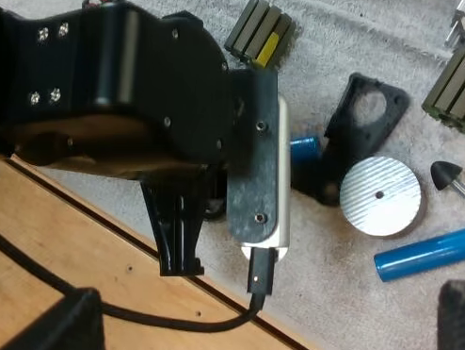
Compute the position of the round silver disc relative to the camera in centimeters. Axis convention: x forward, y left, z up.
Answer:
35.9, -8.8, -2.0
